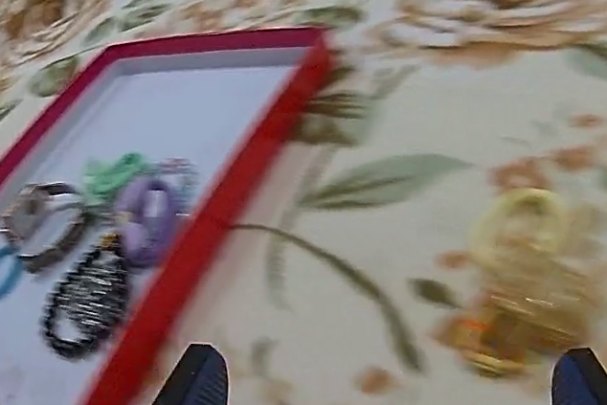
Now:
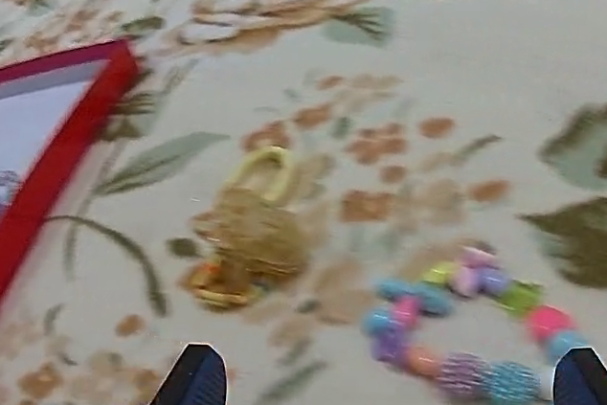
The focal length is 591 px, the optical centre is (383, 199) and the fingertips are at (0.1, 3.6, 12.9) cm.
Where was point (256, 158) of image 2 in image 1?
[515, 199]
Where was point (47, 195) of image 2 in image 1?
[235, 197]
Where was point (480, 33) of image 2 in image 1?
out of view
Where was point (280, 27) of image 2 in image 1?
[514, 45]
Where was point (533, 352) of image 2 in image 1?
out of view
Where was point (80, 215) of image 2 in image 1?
[284, 229]
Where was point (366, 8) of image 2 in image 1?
out of view
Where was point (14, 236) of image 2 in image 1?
[198, 240]
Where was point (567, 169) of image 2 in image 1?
out of view
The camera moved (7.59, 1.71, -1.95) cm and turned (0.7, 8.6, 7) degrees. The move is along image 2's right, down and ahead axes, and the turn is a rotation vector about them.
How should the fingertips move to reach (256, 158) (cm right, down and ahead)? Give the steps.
In image 1: (515, 199)
Lens distortion: small
Without the rotation = (515, 199) rotated by (-0.7, -8.6, -7) degrees = (424, 196)
Shift in x = 424 − 256 = 168 px
Pixels from centre = 424 − 383 = 41 px
Depth = (focal length × move right − pixels from centre × move ahead) / shift = (591 × 7.59 − 41 × (-1.95)) / 168 = (4485.69 − (-79.95)) / 168 = 4565.64 / 168 = 27.2 cm
Right of the camera ≈ -6.0 cm
Down from the camera ≈ -1.9 cm
Offset = (right, down, depth) − fingertips = (-6.0, -1.9, 27.2) − (0.1, 3.6, 12.9) = (-6.1, -5.5, 14.3) cm
Between the fingers? no
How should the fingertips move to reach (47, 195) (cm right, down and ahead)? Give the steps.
In image 1: (235, 197)
Lens distortion: too large to triangulate
Estimated depth ≈ 29.7 cm
Right of the camera ≈ -19.1 cm
Down from the camera ≈ -0.2 cm
Offset = (right, down, depth) − fingertips = (-19.1, -0.2, 29.7) − (0.1, 3.6, 12.9) = (-19.2, -3.8, 16.8) cm
Between the fingers? no
